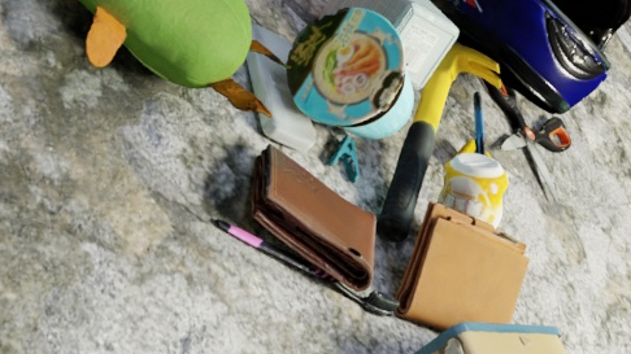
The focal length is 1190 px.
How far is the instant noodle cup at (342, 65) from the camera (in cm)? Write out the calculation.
Opposite edges: (361, 7), (361, 137)
True size across the line of sight ≈ 12.1 cm
Size in pixels = 137 - 7 = 130 px
Depth = focal length · true size / size in pixels = 1190 · 12.1 / 130 = 110.8 cm
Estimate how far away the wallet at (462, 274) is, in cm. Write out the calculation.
Opposite edges: (477, 220), (438, 330)
True size across the line of sight ≈ 10.6 cm
Size in pixels = √((477 - 438)² + (330 - 220)²) = 117 px
Depth = focal length · true size / size in pixels = 1190 · 10.6 / 117 = 107.8 cm
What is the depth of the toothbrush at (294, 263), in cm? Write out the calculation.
Opposite edges: (211, 223), (395, 312)
True size across the line of sight ≈ 16.6 cm
Size in pixels = √((395 - 211)² + (312 - 223)²) = 204 px
Depth = focal length · true size / size in pixels = 1190 · 16.6 / 204 = 96.8 cm
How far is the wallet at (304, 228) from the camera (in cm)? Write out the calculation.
Opposite edges: (252, 177), (373, 262)
True size across the line of sight ≈ 12.3 cm
Size in pixels = √((373 - 252)² + (262 - 177)²) = 148 px
Depth = focal length · true size / size in pixels = 1190 · 12.3 / 148 = 98.9 cm
